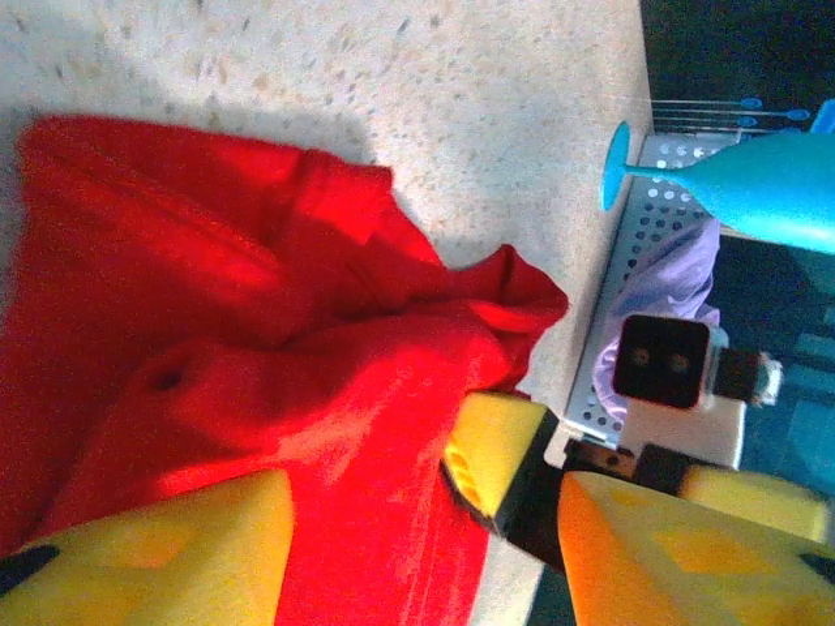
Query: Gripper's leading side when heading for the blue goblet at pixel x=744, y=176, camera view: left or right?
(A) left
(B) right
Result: (B)
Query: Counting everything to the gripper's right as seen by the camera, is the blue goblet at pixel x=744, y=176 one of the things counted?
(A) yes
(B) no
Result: (A)
